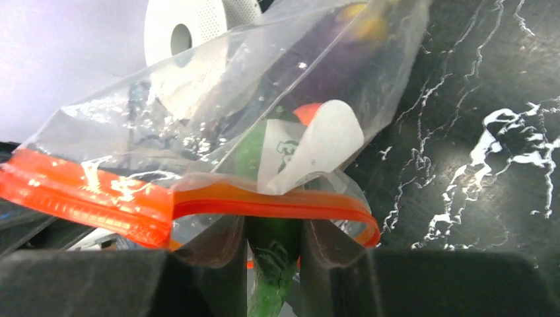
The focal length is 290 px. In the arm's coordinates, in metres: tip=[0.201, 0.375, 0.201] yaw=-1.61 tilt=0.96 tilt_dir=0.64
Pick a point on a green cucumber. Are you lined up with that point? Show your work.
Green cucumber: at (271, 254)
Spot straight below the gripper: (399, 155)
Error right in the picture: about 0.023 m, after correcting for the viewing angle (in raw pixels, the point is left of the landing spot)
Error up in the picture: about -0.012 m
Picture right, in the arm's axes = (cos(yaw), sin(yaw)) = (cos(-1.61), sin(-1.61)) = (-0.039, -0.999)
Picture up, in the arm's axes = (-sin(yaw), cos(yaw)) = (0.999, -0.039)
Move = error right * picture right + error up * picture up = 0.023 * (-0.039, -0.999) + (-0.012) * (0.999, -0.039) = (-0.013, -0.023) m
Goal = tip + move = (0.201, 0.375) + (-0.013, -0.023) = (0.188, 0.352) m
Length of the move = sqrt((-0.013)^2 + (-0.023)^2) = 0.026 m
Lined up (within 0.02 m)? 0.026 >= 0.02, so no
